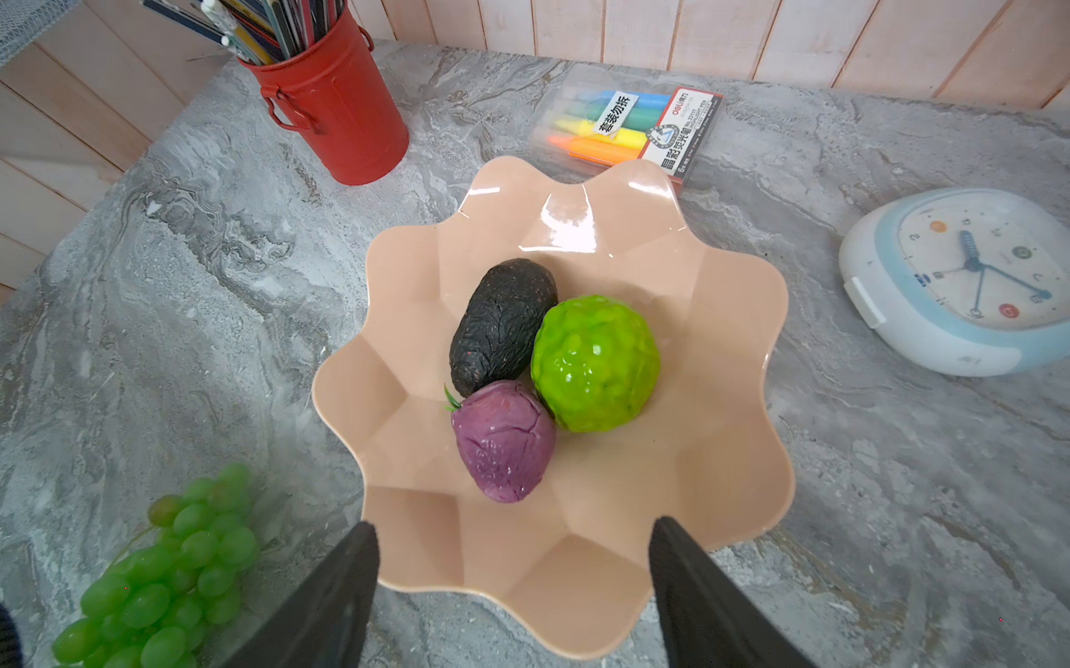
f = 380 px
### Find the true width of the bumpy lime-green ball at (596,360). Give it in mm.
63

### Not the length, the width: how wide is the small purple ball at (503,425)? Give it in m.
0.049

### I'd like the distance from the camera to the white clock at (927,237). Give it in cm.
20.8

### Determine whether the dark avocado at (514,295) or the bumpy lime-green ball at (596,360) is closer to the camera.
bumpy lime-green ball

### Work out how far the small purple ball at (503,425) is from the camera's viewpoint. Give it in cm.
18.5

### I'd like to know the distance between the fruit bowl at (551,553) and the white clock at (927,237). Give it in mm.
261

